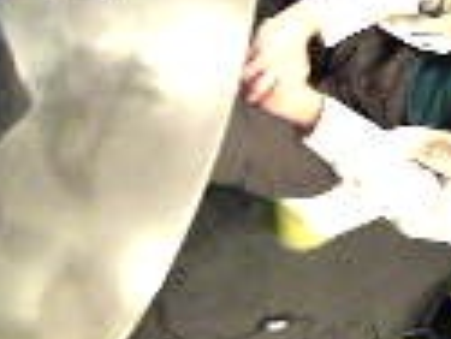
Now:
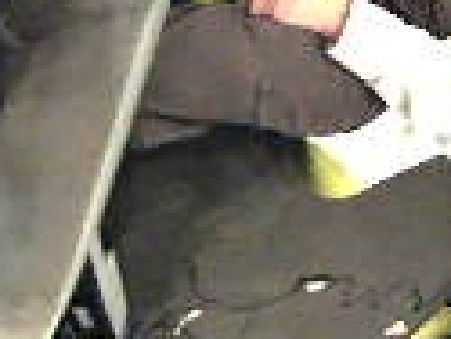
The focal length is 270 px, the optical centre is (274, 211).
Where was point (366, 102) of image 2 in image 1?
[327, 177]
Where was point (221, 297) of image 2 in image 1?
[188, 337]
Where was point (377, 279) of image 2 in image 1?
[335, 318]
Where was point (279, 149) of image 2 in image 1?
[248, 199]
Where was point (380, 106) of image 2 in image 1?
[337, 180]
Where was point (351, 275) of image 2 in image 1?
[311, 315]
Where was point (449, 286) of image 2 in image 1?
[403, 323]
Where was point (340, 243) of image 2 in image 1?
[301, 284]
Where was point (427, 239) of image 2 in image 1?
[381, 279]
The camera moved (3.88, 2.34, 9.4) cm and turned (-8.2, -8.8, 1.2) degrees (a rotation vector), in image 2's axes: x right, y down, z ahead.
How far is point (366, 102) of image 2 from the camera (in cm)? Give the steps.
Match in image 1: (327, 177)
Lens distortion: too large to triangulate
Depth by eye ≈ 31.2 cm
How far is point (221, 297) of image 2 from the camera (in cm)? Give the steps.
Match in image 1: (188, 337)
Lens distortion: too large to triangulate
Depth by eye ≈ 114.1 cm
